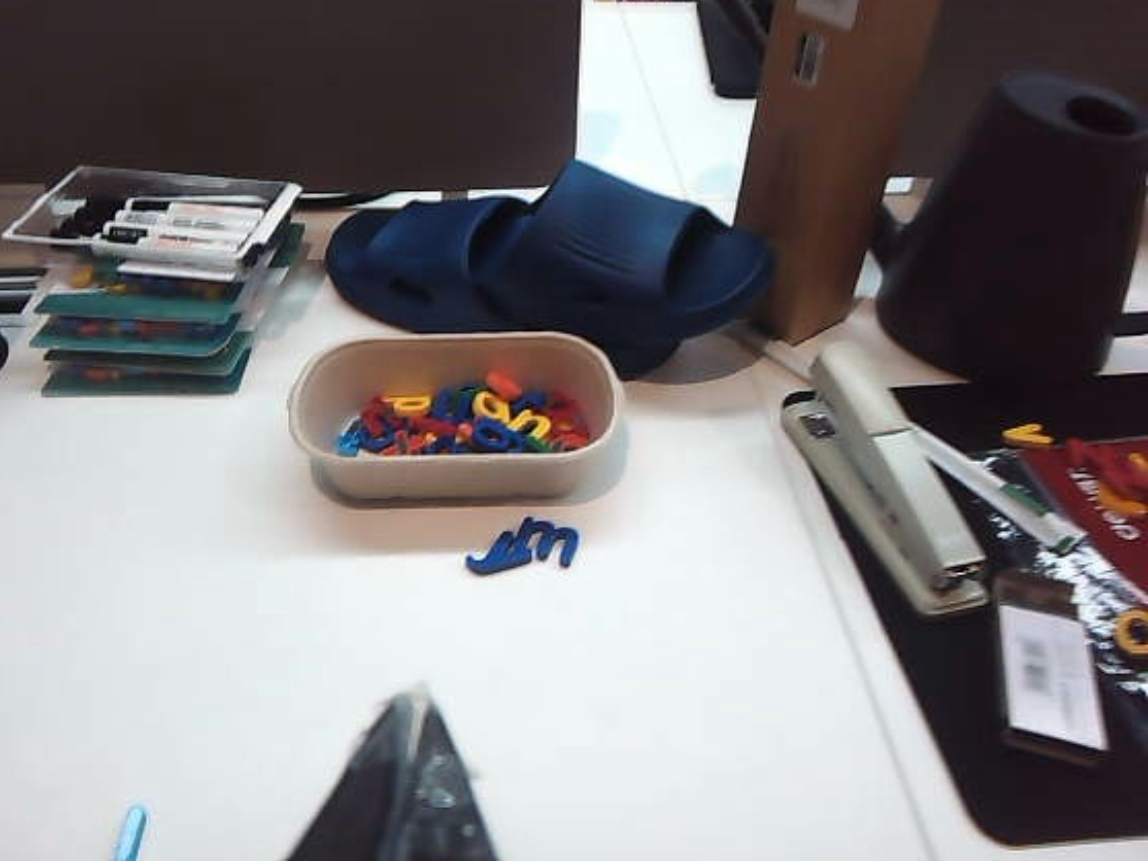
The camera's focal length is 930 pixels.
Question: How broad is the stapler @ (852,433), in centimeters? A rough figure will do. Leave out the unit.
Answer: 5

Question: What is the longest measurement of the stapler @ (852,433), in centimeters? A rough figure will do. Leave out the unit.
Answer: 15

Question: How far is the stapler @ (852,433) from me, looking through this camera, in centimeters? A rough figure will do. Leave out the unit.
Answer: 53

